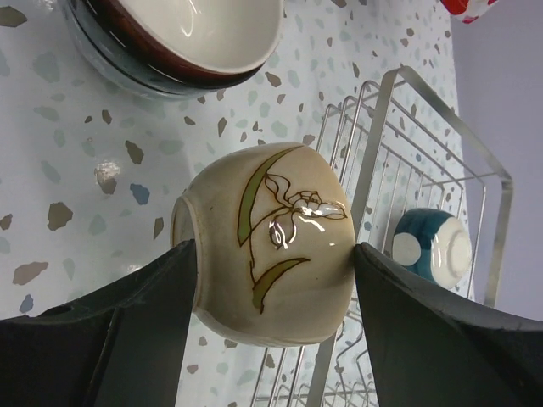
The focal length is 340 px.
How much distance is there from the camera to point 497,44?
54.3 cm

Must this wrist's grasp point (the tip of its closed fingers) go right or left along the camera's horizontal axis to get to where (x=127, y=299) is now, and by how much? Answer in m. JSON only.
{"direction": "left", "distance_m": 0.036}

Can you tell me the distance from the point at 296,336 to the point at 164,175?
0.592ft

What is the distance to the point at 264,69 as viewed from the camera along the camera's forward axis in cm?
32.8

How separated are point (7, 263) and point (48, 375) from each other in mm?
204

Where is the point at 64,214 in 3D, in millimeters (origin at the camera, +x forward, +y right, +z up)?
(230, -148, -4)

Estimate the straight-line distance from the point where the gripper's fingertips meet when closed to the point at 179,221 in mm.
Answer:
51

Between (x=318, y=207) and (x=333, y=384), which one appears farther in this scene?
(x=333, y=384)

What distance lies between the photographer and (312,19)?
36.4cm

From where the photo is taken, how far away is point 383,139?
0.455 metres

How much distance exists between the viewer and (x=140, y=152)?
26.0cm

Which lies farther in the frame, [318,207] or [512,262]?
[512,262]

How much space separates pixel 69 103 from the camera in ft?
0.749

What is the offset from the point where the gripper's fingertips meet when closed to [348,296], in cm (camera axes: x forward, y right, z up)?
(0.5, 3.4, -2.3)

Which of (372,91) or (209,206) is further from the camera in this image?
(372,91)

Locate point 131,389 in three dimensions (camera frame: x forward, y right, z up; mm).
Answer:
(83, -37, -45)

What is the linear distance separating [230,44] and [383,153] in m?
0.299

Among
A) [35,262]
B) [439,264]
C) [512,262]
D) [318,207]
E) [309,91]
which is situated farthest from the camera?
[512,262]

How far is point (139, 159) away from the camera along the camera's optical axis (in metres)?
0.259

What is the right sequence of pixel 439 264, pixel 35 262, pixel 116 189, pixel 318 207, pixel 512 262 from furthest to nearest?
pixel 512 262 → pixel 439 264 → pixel 116 189 → pixel 35 262 → pixel 318 207

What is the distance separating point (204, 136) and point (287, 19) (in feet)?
0.524

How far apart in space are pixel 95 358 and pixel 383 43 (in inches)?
19.29

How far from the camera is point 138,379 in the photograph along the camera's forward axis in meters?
0.086

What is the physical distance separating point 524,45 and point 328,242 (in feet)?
1.930

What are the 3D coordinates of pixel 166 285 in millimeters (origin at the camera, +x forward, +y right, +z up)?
(106, -36, -24)

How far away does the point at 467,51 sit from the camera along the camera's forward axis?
57.8 centimetres

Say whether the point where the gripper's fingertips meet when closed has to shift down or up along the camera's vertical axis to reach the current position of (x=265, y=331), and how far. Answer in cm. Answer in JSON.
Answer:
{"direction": "down", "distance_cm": 3.6}
